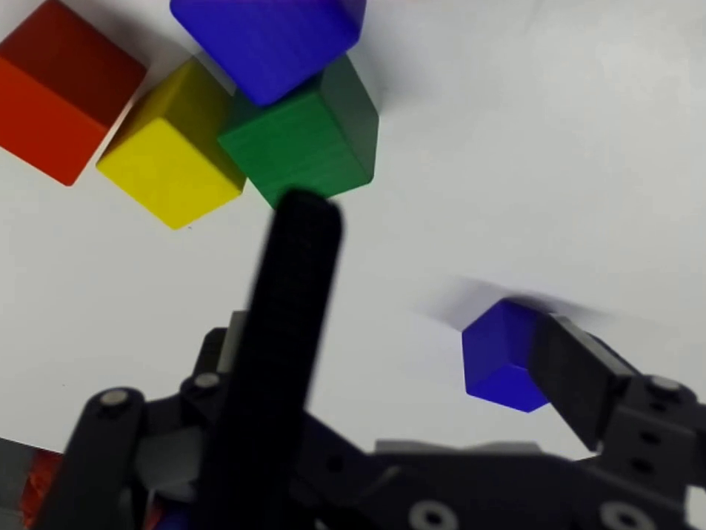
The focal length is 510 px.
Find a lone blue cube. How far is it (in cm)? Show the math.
Pixel: (503, 359)
Opposite edges: (499, 300), (507, 406)
Span in the image = sqrt((507 - 499)^2 + (406 - 300)^2) = 106 px
Physical span ≈ 7.2 cm
Distance from the camera = focal length * physical span / span in the image = 510 * 7.2 / 106 = 34.6 cm
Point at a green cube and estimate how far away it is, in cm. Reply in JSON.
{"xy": [307, 141], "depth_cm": 20.4}
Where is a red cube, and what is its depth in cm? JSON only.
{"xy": [55, 93], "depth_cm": 20.7}
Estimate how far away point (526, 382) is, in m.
0.324
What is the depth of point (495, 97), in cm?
23.2
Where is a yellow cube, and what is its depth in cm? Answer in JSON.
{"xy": [174, 160], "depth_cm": 22.4}
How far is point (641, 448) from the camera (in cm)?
8.9
